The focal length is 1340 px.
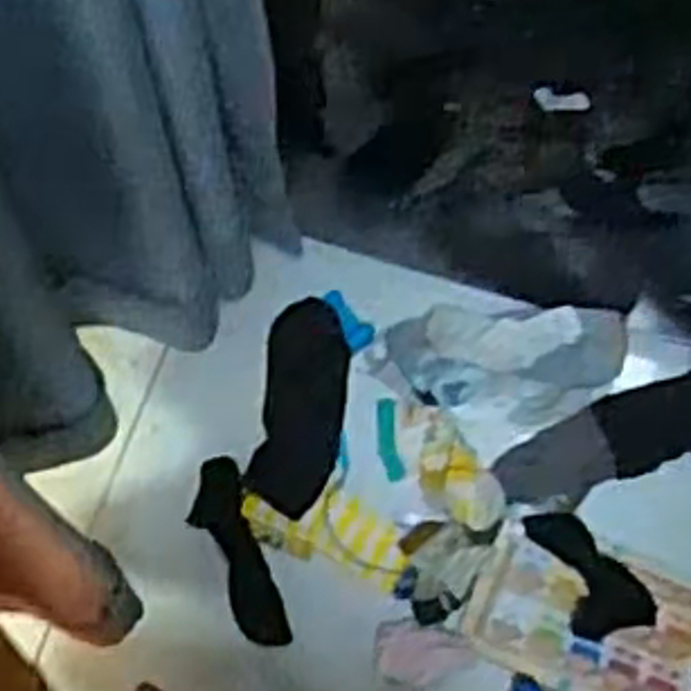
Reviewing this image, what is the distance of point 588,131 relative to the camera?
3.978 feet

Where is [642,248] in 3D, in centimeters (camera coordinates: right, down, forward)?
(28.3, -9.2, 127.1)

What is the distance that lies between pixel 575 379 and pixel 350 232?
0.27 metres

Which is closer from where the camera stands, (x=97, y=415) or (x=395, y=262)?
(x=97, y=415)

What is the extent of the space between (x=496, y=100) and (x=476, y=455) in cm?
34.1

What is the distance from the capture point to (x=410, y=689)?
122.2 cm

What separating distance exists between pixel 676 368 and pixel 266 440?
1.344 ft

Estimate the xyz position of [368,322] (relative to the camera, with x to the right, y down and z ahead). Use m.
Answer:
(0.023, -0.022, 1.338)

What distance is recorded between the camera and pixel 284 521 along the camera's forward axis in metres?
1.28

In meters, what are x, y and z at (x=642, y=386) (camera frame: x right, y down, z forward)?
(0.293, 0.040, 1.316)

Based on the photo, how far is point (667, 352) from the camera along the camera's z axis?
51.75 inches

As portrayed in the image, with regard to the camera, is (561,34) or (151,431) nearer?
(561,34)

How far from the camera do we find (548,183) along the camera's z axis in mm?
1256

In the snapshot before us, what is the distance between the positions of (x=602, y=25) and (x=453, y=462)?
43.1 centimetres

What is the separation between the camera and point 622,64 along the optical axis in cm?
115.2

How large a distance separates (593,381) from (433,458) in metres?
0.17

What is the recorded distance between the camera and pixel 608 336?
127.5cm

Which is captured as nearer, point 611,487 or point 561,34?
point 561,34

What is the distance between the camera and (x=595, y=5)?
43.90 inches

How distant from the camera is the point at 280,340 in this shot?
4.397 ft

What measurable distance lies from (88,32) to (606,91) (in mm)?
511
